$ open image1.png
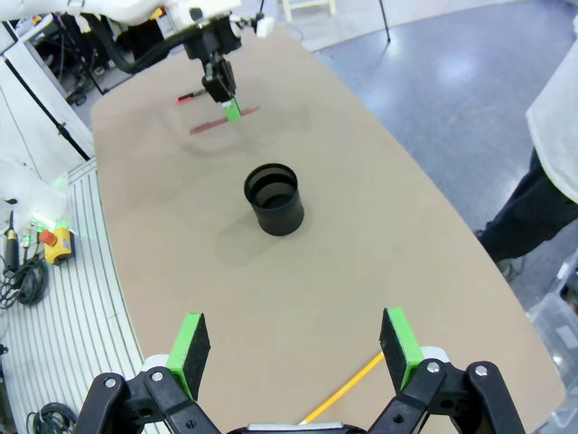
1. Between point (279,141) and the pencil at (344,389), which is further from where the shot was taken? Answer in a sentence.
Point (279,141) lies farther out.
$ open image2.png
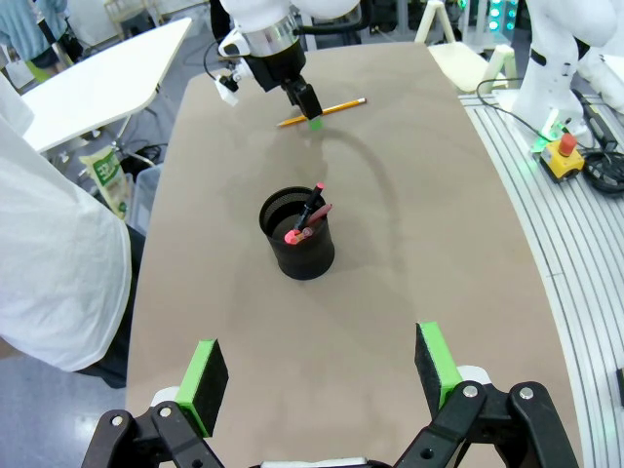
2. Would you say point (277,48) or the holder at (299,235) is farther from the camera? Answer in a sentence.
Point (277,48) lies farther out.
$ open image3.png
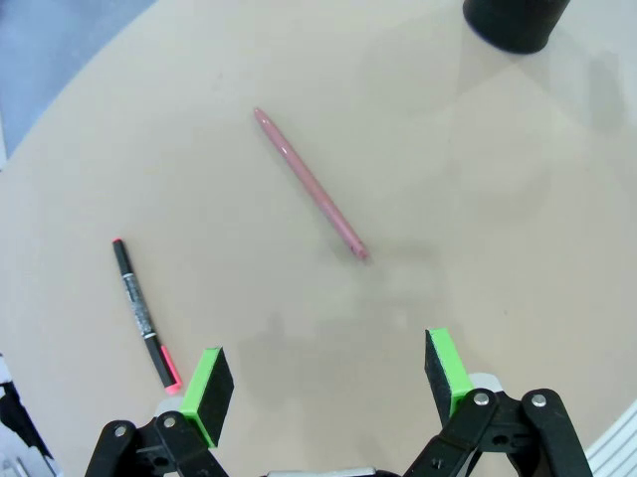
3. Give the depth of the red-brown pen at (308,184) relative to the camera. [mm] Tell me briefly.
258 mm, roughly.
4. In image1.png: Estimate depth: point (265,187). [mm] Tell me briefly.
About 543 mm.
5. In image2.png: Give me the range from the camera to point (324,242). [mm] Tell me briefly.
Maybe 434 mm.
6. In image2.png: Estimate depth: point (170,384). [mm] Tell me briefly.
Depth: 427 mm.
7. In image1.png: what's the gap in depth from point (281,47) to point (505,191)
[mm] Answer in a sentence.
My estimate is 735 mm.
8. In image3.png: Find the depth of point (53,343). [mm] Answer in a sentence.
I'd say 289 mm.
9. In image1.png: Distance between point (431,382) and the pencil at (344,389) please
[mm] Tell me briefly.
About 401 mm, straight-line.
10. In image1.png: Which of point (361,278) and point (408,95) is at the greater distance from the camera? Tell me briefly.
Probably point (408,95).
